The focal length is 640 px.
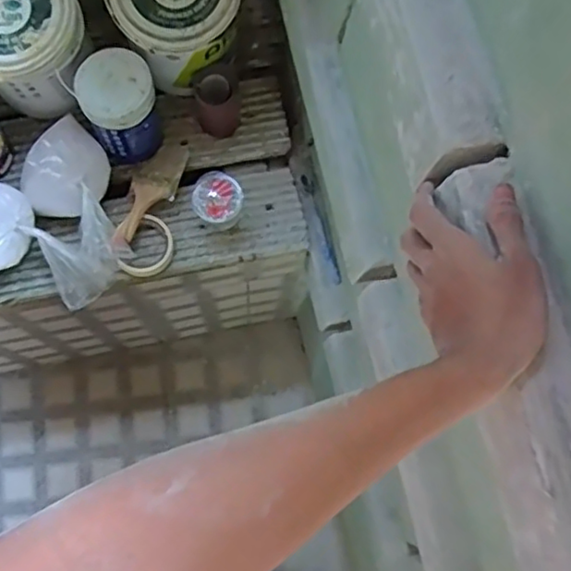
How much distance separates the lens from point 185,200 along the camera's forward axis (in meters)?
1.026

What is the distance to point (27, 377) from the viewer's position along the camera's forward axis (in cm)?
147.0

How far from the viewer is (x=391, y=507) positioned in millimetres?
945

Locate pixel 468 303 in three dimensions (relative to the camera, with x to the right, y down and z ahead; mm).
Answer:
(114, 11, 416)

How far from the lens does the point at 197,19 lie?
2.883 feet

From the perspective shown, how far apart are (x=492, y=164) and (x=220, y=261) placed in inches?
24.12

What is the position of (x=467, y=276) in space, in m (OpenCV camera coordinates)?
(0.115, -0.006, 0.424)

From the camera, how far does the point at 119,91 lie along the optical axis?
899 mm

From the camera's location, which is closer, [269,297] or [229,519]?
[229,519]

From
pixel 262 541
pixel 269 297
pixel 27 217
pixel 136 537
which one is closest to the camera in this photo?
pixel 136 537

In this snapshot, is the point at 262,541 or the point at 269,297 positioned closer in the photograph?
the point at 262,541

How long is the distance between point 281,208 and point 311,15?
0.324 metres

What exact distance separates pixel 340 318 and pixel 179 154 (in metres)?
0.370

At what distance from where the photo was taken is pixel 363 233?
748 mm

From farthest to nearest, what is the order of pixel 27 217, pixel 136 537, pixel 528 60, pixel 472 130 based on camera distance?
pixel 27 217
pixel 472 130
pixel 528 60
pixel 136 537

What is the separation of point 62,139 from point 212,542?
0.806 meters

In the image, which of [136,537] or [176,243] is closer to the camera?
[136,537]

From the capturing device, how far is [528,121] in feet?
1.434

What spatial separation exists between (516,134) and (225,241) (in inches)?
24.50

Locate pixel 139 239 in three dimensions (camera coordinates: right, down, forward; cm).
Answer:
(-23.1, -7.2, 100.0)

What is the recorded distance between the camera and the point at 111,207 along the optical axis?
1026mm

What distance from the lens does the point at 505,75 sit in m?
0.444

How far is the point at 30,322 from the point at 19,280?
0.141 meters
